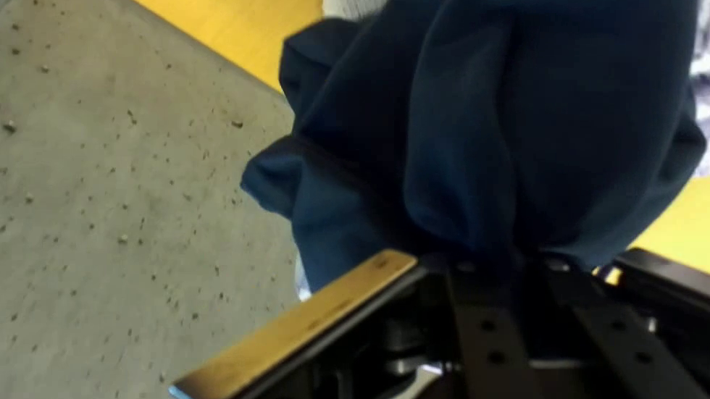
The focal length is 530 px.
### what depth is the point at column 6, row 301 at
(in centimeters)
The camera is 31.3 centimeters from the point at column 6, row 301.

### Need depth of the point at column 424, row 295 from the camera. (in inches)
Roughly 4.8 inches from the viewpoint.

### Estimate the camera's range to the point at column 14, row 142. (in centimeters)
Approximately 34.8 centimeters.

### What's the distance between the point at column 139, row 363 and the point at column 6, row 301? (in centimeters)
Roughly 8.2 centimeters in a straight line.

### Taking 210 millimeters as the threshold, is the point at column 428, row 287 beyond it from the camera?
no

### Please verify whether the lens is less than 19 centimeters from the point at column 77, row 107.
no

